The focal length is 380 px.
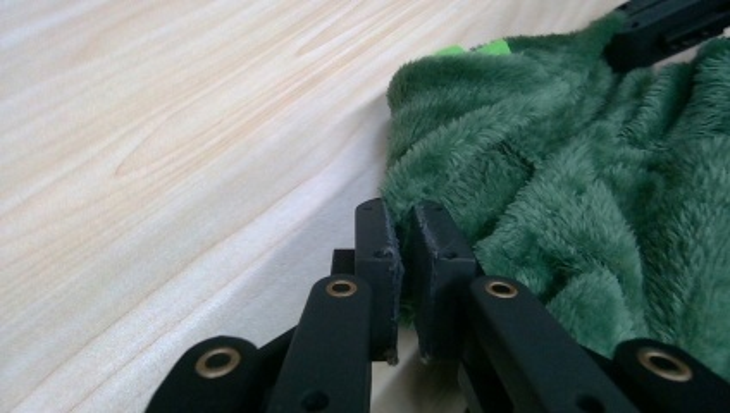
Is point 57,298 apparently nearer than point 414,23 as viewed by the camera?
Yes

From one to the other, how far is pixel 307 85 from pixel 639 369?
0.543 ft

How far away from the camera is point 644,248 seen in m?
0.09

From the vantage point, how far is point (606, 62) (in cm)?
16.2

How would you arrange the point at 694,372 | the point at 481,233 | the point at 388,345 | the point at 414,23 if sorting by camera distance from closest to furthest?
the point at 694,372 → the point at 388,345 → the point at 481,233 → the point at 414,23

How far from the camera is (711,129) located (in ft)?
0.31

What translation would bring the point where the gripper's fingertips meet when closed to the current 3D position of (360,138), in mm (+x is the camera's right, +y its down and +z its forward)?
(-12, -38, 55)

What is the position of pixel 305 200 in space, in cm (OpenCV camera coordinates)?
(-2.4, -0.3, 15.1)

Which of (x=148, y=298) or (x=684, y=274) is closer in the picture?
(x=684, y=274)

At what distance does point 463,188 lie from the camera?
99mm

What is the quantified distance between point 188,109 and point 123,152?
0.107 ft

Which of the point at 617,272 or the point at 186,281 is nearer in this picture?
the point at 617,272

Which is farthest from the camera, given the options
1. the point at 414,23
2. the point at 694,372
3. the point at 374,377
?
the point at 414,23

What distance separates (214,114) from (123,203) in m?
0.05

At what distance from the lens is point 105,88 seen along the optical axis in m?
0.17

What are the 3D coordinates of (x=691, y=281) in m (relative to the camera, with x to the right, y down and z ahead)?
(0.072, 0.017, 0.082)

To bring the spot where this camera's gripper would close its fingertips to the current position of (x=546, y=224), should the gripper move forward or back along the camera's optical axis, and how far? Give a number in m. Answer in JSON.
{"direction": "back", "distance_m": 0.023}

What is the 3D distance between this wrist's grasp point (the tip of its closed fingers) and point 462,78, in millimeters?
51

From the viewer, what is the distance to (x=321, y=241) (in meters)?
0.14

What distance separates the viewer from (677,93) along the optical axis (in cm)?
11.7

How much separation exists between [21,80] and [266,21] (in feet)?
0.38

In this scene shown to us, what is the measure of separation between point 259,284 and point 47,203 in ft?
0.29

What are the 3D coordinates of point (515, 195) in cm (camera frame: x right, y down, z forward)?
(4.0, -0.3, 9.8)

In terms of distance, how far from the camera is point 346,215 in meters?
0.15

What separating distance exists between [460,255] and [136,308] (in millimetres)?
111

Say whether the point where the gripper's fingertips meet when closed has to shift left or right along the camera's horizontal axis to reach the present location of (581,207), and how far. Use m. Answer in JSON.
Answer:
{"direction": "right", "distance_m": 0.044}

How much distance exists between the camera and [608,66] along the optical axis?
6.34 inches
